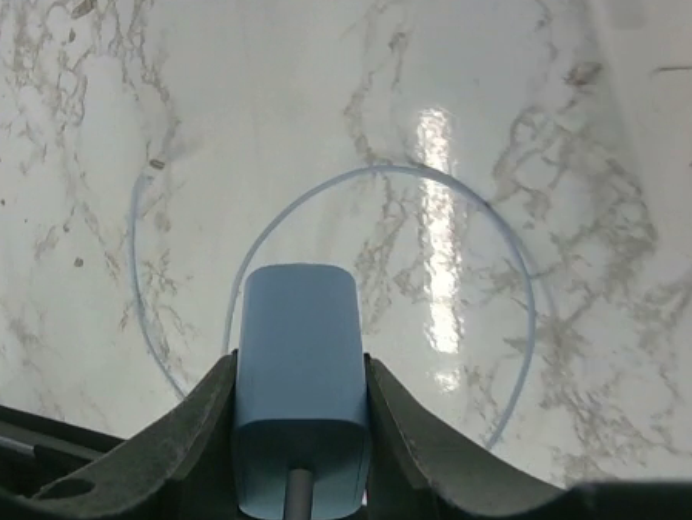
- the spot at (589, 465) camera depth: 28.1 centimetres.
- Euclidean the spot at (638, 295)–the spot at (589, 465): 8.5 centimetres.
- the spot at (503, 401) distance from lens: 29.3 centimetres.
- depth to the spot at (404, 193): 29.0 centimetres.
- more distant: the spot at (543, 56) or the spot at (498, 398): The spot at (498, 398).
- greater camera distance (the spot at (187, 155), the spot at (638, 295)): The spot at (187, 155).
